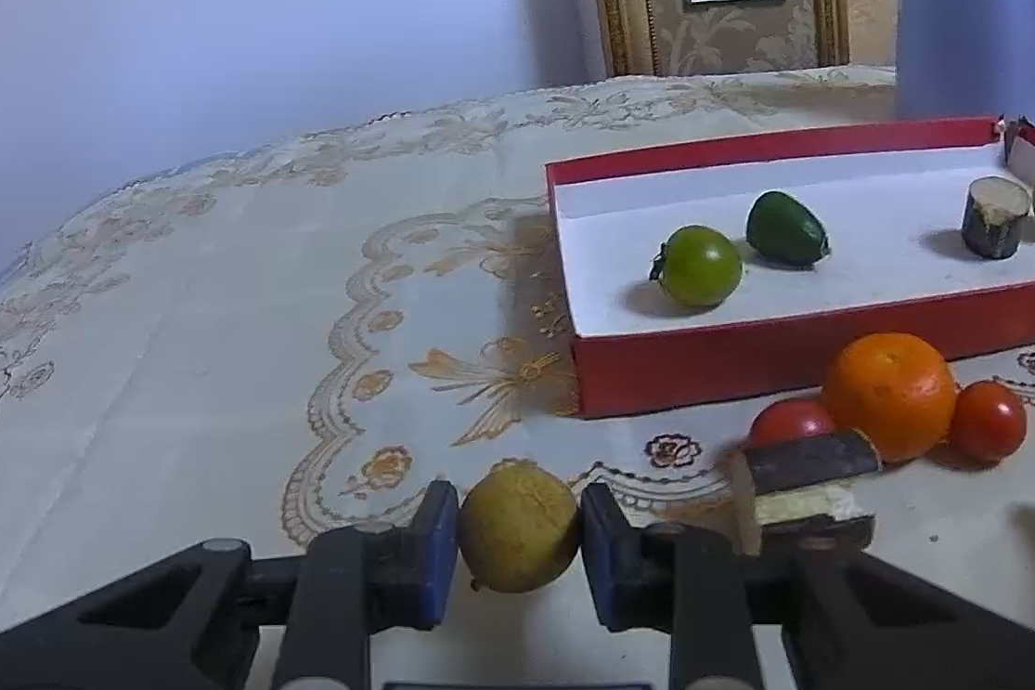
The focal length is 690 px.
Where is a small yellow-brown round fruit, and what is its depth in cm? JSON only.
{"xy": [517, 527], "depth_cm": 13.0}
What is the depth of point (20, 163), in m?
0.845
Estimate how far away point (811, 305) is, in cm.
28.0
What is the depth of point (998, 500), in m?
0.173
